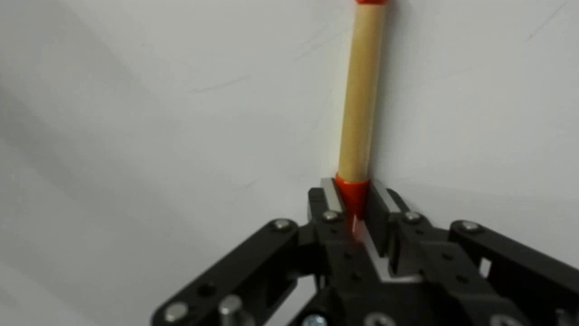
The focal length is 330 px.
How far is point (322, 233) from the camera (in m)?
0.117
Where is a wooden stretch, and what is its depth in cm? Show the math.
Position in the image: (359, 99)
Endpoints: (343, 109), (375, 113)
Apparent size = sqrt((375 - 343)**2 + (113 - 109)**2) = 32 px
Actual size ~ 1.4 cm
Depth = focal length * actual size / apparent size = 330 * 1.4 / 32 = 14.4 cm
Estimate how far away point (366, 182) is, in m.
0.161
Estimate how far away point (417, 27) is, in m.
0.134
